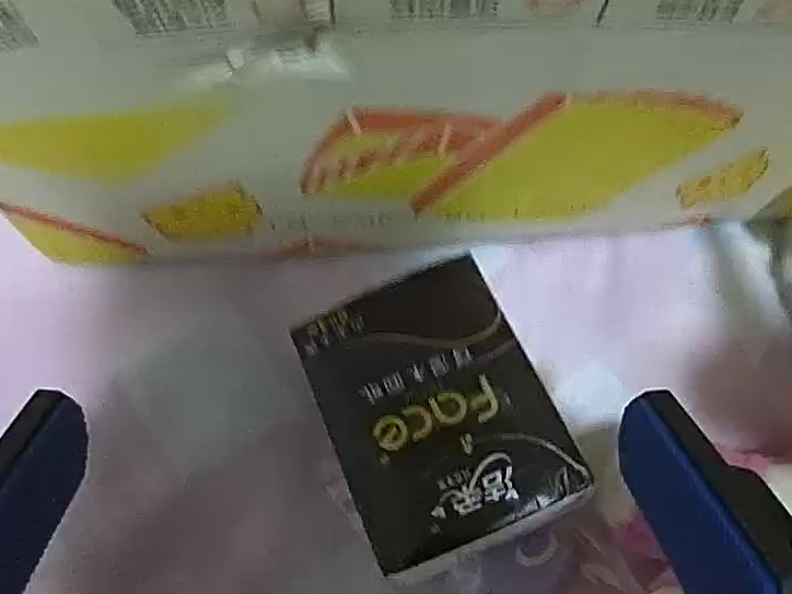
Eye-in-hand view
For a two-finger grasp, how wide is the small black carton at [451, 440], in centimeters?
About 4.4 centimeters.
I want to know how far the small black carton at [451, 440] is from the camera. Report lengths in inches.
About 5.1 inches.
